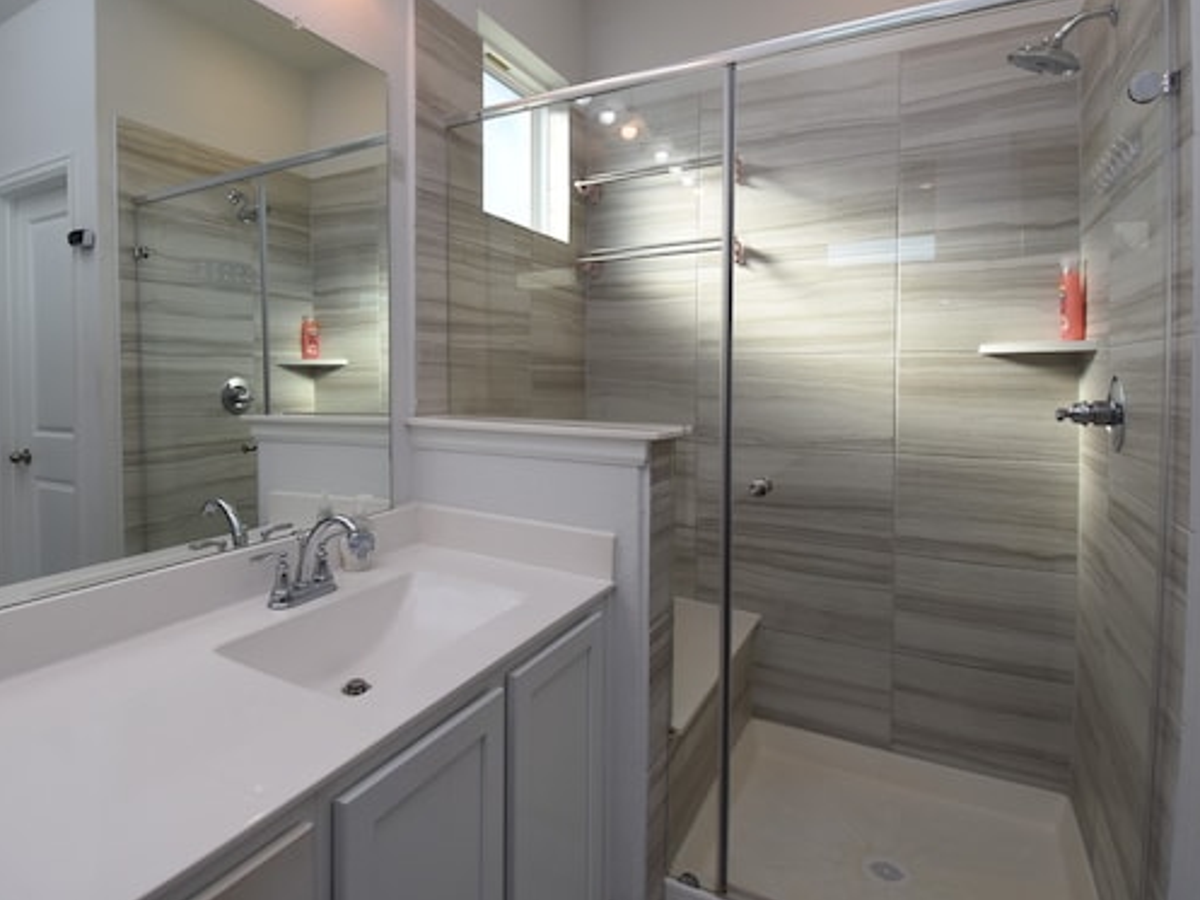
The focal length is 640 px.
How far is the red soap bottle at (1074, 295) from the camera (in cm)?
178.6
